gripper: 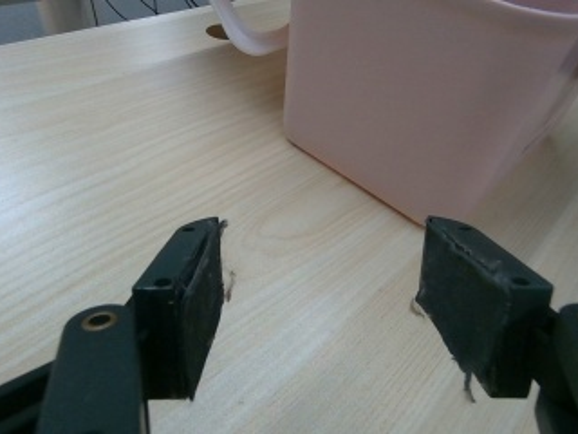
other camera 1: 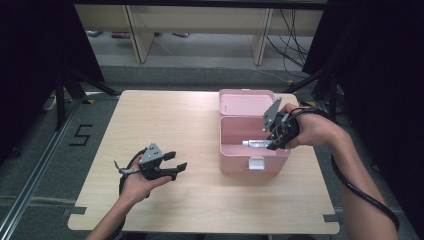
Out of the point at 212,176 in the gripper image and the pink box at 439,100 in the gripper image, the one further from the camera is the point at 212,176 in the gripper image.
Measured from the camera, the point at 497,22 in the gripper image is 6.2 inches away.
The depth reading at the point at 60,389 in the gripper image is 2.1 inches.
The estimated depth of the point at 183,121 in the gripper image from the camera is 12.0 inches.
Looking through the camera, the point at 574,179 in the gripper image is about 11.9 inches away.
